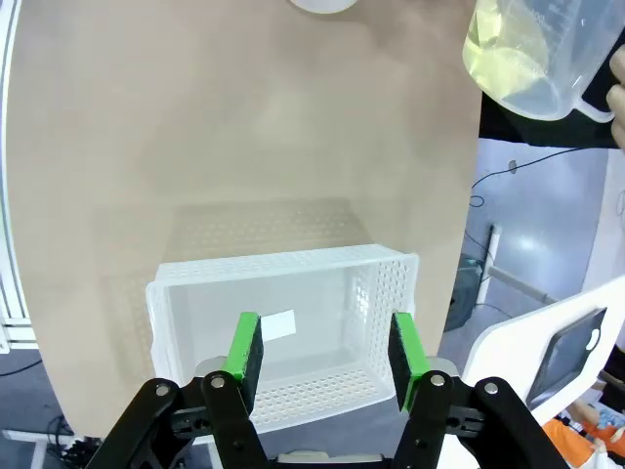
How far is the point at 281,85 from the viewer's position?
345 mm

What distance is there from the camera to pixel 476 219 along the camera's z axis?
1.766 meters

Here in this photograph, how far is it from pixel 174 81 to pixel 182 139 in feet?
0.193

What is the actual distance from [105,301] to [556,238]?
9.072ft

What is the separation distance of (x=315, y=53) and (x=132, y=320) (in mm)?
357

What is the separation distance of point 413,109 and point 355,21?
0.428ft

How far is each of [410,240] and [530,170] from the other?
6.256 feet

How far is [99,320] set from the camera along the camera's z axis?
338 millimetres

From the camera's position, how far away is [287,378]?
455 mm

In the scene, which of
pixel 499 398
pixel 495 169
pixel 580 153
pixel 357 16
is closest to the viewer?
pixel 499 398

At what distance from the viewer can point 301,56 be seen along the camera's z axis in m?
0.342

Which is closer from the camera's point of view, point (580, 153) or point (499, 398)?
point (499, 398)

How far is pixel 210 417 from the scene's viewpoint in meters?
0.084

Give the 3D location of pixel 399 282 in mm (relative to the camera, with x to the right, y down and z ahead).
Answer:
(103, 50, 415)

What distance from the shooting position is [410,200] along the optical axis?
0.447 m

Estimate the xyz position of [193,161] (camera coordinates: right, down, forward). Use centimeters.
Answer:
(-12.0, -7.9, 33.5)

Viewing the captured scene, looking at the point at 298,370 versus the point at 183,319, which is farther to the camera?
the point at 298,370

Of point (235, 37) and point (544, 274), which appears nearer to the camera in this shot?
point (235, 37)

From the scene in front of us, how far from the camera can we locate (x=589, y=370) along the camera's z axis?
1.011 meters

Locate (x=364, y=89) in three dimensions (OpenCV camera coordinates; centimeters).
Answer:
(5.8, -17.4, 38.0)

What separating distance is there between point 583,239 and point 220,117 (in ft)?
10.540

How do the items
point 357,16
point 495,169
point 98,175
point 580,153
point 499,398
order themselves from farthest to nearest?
point 580,153 → point 495,169 → point 357,16 → point 98,175 → point 499,398

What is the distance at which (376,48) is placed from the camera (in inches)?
14.50
